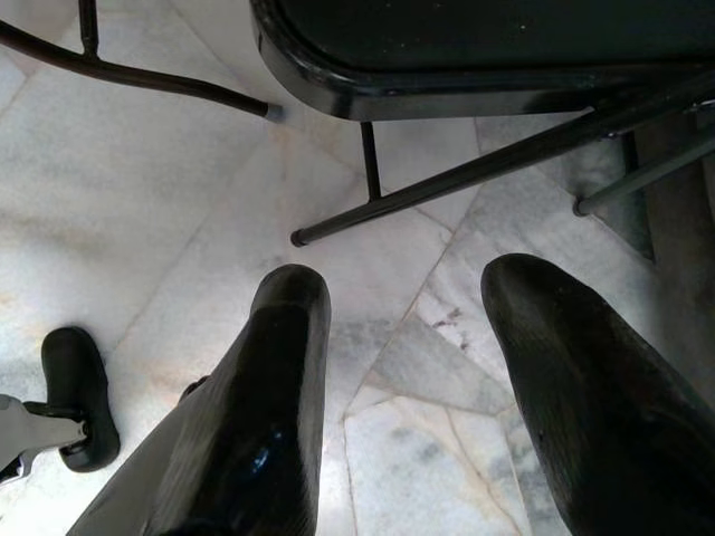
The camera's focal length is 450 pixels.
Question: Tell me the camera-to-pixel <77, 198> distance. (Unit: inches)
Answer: 24.6

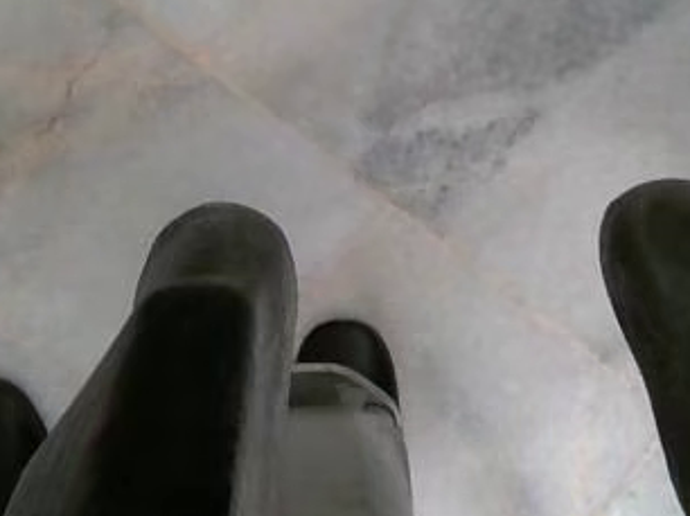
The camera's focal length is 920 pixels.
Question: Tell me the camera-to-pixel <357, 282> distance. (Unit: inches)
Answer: 25.1

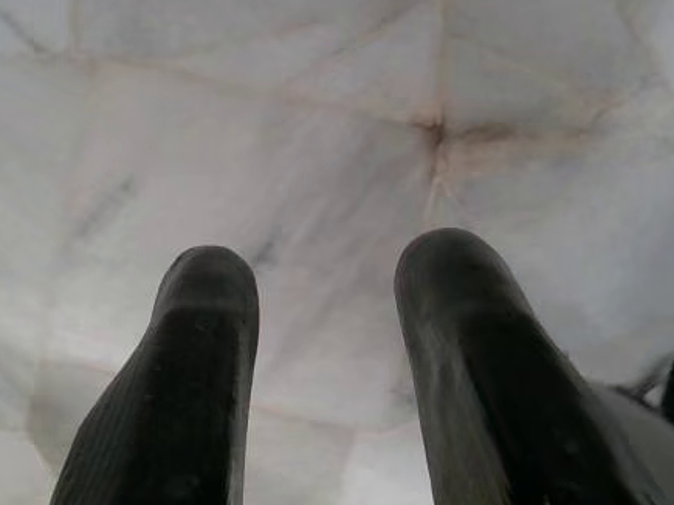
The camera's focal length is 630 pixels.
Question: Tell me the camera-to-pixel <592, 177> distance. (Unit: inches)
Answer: 25.3

